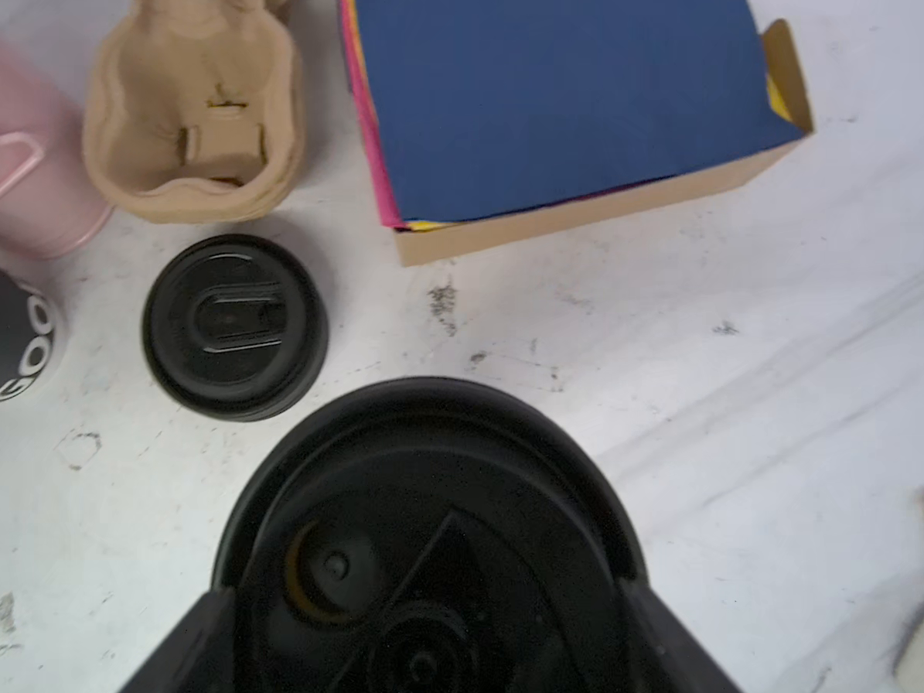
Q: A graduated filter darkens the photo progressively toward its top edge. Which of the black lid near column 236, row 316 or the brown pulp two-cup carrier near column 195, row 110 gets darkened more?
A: the brown pulp two-cup carrier
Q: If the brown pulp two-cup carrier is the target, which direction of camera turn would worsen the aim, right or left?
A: right
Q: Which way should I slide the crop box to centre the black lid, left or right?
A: left
